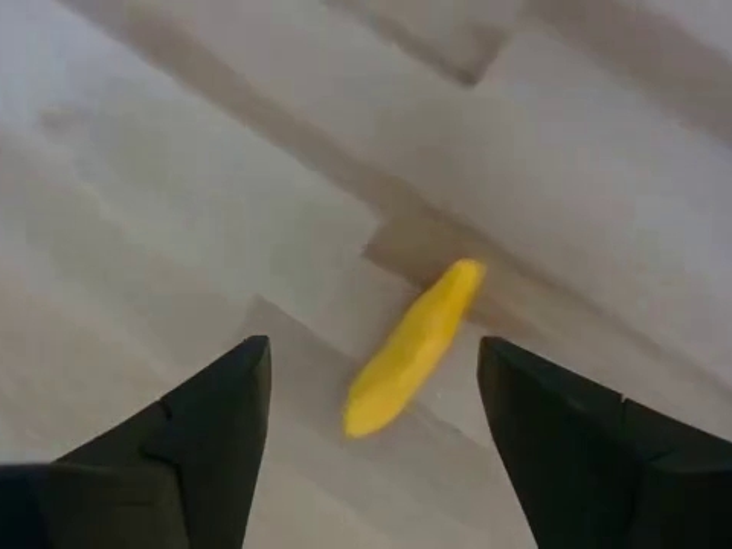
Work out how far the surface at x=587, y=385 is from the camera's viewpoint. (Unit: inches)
It's 3.3 inches away.
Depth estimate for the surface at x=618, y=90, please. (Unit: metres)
Looks like 0.143 metres.
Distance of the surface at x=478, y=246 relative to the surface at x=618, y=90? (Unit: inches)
2.3 inches or so.
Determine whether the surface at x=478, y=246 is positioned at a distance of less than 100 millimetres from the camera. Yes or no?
No
